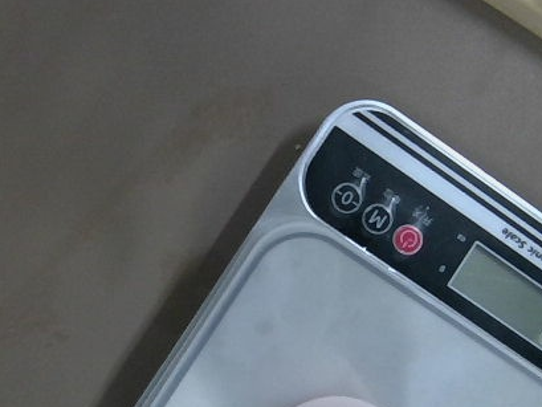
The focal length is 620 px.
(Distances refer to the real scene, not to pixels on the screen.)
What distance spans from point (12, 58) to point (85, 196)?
6.1 cm

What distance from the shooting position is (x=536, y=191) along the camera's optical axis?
0.888ft

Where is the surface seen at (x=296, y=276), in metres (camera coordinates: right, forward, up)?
(0.009, 0.221, -0.026)

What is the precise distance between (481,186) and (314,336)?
0.297ft

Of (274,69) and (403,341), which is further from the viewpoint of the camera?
(274,69)

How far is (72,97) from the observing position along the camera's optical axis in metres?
0.247

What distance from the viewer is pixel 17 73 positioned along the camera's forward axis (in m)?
0.244

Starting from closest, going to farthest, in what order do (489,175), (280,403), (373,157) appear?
(280,403) → (373,157) → (489,175)

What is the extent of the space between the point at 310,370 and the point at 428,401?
0.046m

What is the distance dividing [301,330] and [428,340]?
4.8 cm

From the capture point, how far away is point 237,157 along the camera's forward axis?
254mm

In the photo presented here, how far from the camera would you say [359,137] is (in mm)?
240

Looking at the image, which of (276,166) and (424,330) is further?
(276,166)

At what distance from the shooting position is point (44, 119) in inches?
9.66

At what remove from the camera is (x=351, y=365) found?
0.223 metres

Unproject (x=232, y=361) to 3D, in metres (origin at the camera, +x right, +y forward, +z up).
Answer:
(-0.014, 0.218, -0.056)

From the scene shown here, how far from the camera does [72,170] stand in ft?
0.809

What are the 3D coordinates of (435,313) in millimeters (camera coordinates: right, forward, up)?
(61, 228, -41)

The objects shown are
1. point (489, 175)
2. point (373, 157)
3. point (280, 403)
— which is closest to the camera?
point (280, 403)

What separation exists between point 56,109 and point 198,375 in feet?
0.391

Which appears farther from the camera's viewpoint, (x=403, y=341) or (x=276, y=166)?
(x=276, y=166)

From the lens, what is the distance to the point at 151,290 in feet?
0.821

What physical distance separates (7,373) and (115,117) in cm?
11.3
